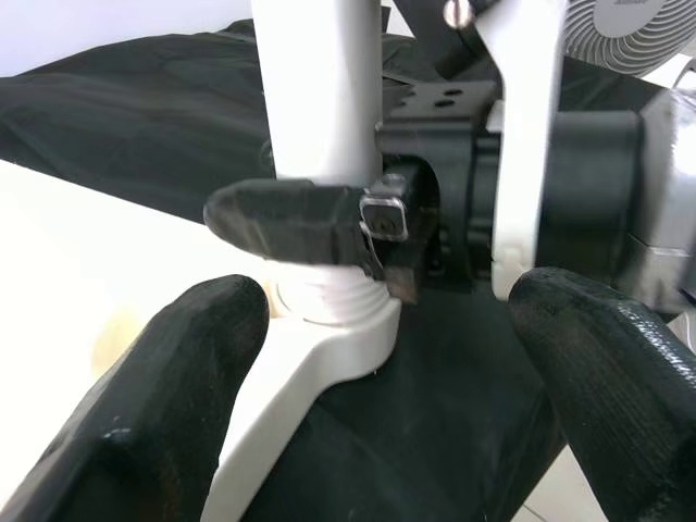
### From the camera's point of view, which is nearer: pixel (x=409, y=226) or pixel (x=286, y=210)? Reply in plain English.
Comparing pixel (x=409, y=226) and pixel (x=286, y=210), the smaller distance from the camera belongs to pixel (x=409, y=226).

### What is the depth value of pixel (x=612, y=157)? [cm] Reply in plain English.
Pixel (x=612, y=157) appears at a camera distance of 10.2 centimetres.

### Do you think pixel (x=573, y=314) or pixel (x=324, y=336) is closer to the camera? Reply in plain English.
Measured from the camera, the closer of pixel (x=573, y=314) and pixel (x=324, y=336) is pixel (x=573, y=314).

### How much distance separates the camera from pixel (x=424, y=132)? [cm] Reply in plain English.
Pixel (x=424, y=132) is at a depth of 11.7 centimetres.

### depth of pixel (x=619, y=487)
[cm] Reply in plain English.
Pixel (x=619, y=487) has a depth from the camera of 6.5 centimetres.

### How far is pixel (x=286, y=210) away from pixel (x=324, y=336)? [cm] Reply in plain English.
Measured point to point, pixel (x=286, y=210) and pixel (x=324, y=336) are 9.4 centimetres apart.

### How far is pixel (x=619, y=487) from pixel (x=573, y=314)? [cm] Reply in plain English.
Measured in 3D, the distance from pixel (x=619, y=487) to pixel (x=573, y=314) is 2.7 centimetres.

